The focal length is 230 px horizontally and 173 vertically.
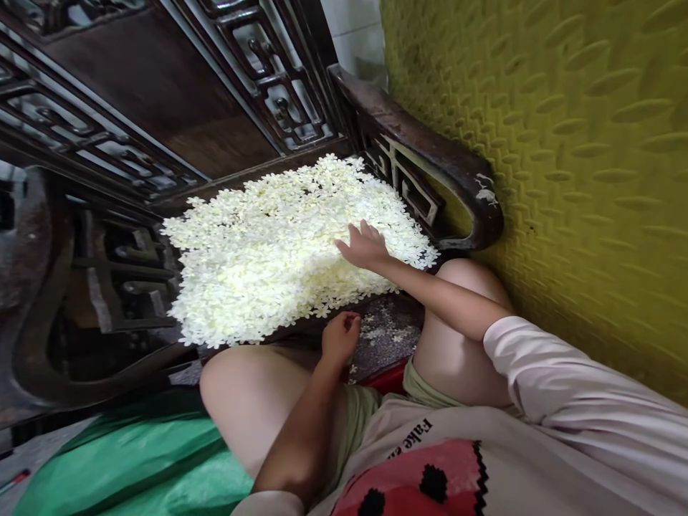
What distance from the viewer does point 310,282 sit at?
1.448 ft

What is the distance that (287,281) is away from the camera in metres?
0.412

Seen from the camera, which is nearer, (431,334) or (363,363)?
(431,334)

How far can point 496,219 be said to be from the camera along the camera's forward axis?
0.243 meters

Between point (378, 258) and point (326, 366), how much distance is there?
9.40 inches

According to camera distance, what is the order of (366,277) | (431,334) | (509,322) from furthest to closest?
(366,277), (431,334), (509,322)

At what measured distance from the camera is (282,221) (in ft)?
1.768

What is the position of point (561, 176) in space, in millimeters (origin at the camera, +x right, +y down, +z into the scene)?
(182, -91, 162)

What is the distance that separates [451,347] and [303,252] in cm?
31.9

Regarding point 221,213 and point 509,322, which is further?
point 221,213

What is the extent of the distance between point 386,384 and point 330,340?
0.581 feet

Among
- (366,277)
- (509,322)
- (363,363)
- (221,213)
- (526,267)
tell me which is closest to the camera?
(509,322)

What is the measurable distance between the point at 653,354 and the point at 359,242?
37.3 centimetres

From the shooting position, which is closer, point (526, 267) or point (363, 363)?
point (526, 267)

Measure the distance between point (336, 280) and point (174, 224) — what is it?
471mm

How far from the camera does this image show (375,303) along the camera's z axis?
2.666 ft

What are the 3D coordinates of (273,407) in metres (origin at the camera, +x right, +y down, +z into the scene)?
(-0.096, 0.280, 0.339)

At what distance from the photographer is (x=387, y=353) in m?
0.750

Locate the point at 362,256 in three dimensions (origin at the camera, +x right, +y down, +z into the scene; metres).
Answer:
(0.033, -0.004, 0.372)

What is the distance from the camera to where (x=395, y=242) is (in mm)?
495

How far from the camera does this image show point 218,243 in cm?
59.6

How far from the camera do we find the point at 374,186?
51.1 centimetres

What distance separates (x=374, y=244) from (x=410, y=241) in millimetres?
138
